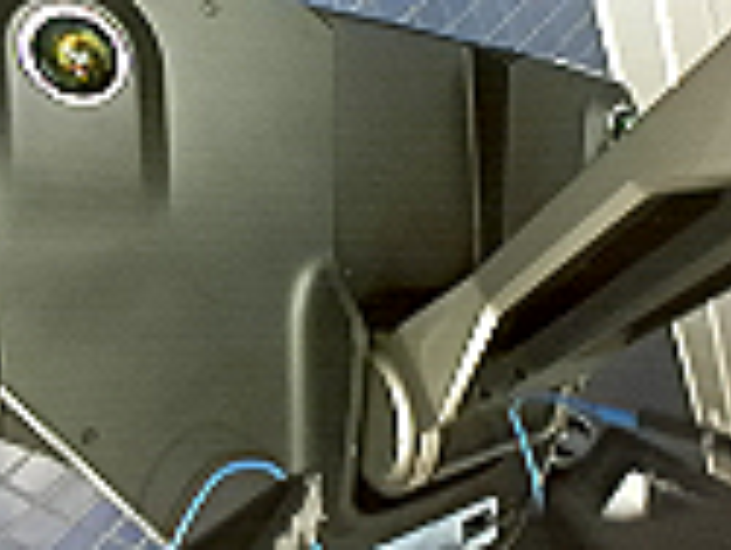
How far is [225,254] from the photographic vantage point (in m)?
0.369

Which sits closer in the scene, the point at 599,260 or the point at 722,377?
the point at 599,260

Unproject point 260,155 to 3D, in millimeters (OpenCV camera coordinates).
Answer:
(-74, -85, 376)

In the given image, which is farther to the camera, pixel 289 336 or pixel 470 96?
pixel 470 96

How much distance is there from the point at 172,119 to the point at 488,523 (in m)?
0.502

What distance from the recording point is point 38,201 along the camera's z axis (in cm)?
30.7

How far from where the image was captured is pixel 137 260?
339 mm

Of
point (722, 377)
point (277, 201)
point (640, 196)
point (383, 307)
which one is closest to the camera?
point (640, 196)

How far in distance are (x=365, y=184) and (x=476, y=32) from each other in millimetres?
443

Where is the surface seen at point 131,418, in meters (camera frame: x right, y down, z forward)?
(-0.154, 0.095, 0.346)

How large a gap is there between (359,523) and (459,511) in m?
0.153

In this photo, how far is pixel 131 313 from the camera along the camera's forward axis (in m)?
0.340

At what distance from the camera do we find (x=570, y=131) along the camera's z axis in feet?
1.827

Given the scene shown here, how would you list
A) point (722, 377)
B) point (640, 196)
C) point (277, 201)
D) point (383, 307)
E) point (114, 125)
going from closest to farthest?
point (640, 196) → point (114, 125) → point (277, 201) → point (383, 307) → point (722, 377)

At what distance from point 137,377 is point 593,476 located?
0.982 metres

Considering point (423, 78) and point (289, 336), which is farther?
point (423, 78)

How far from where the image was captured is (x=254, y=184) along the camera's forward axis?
0.376 meters

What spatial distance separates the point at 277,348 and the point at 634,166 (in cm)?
26.8

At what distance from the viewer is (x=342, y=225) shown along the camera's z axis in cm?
45.5

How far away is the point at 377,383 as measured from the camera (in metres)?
0.387

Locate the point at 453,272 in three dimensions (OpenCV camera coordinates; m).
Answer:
(0.088, -0.003, 0.522)

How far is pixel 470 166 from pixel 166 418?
14.24 inches

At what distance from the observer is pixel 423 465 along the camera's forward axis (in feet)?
1.223
